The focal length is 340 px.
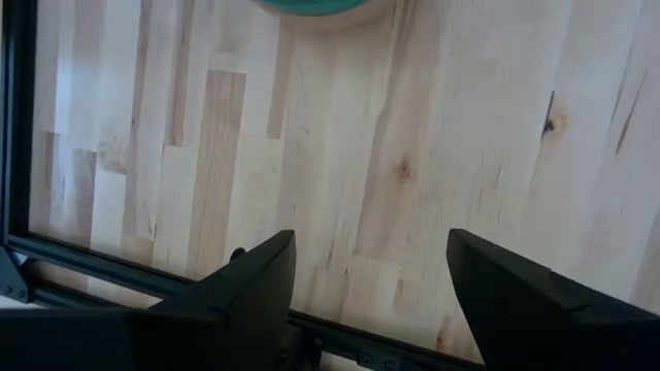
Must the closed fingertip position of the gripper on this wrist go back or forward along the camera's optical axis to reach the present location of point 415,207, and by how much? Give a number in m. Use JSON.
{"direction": "forward", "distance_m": 0.183}

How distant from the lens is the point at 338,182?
1.010ft

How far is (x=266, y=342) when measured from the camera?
0.078 metres

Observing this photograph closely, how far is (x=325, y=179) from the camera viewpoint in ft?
1.019

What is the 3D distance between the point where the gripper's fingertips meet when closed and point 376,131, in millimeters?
200

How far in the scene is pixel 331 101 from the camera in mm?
303

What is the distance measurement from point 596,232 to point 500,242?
7.0 centimetres

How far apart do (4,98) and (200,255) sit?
293 mm

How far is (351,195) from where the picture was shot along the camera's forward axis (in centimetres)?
30.6

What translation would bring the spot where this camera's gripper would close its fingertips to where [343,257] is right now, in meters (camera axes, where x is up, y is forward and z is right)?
(-0.045, 0.203, 0.000)

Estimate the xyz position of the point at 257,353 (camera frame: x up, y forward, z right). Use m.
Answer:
(-0.036, 0.072, -0.016)

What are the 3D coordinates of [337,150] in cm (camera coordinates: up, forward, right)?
(3.5, 30.5, 0.4)

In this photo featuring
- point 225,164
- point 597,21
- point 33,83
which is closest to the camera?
point 597,21

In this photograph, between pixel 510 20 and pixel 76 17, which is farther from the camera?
pixel 76 17

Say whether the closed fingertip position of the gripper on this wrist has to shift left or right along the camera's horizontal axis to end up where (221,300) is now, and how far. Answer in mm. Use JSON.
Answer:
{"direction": "left", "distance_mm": 31}

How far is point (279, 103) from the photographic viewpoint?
316mm

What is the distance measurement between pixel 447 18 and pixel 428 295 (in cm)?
23.7

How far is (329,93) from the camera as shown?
30.2 centimetres

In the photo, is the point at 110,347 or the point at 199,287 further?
the point at 199,287

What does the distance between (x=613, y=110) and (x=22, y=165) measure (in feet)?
1.994

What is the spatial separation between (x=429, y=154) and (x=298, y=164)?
0.119m

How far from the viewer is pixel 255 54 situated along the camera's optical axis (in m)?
0.319

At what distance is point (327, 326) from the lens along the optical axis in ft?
1.021

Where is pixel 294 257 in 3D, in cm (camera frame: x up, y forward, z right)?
(-2.1, 10.4, -1.2)

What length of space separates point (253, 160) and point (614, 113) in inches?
11.93

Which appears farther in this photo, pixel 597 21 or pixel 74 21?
pixel 74 21

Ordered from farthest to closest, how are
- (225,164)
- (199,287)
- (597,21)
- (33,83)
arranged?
(33,83), (225,164), (597,21), (199,287)
